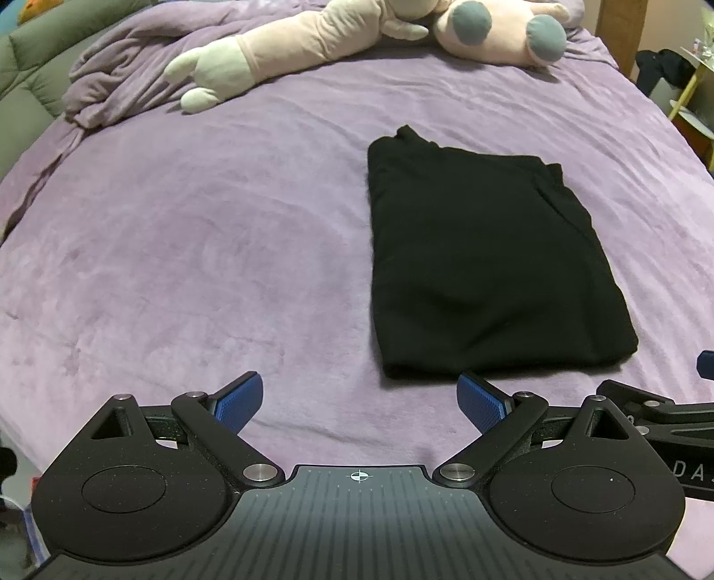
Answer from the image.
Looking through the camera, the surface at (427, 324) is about 23.1 centimetres away.
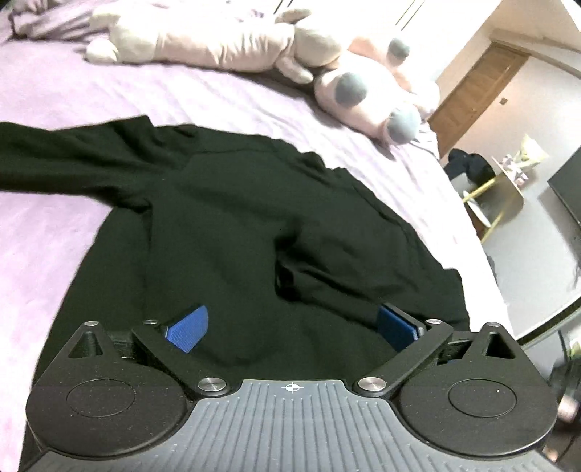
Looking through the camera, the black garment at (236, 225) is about 27.7 centimetres away.
